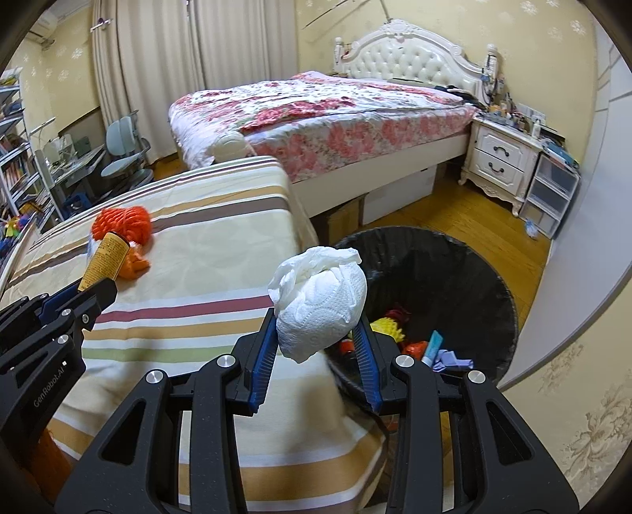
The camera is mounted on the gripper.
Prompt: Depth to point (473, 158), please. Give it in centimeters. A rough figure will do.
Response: About 136 centimeters.

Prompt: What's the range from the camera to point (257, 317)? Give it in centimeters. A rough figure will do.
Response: About 18 centimeters.

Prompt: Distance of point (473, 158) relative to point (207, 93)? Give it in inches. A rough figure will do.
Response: About 83 inches.

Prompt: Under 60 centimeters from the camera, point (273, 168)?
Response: Yes.

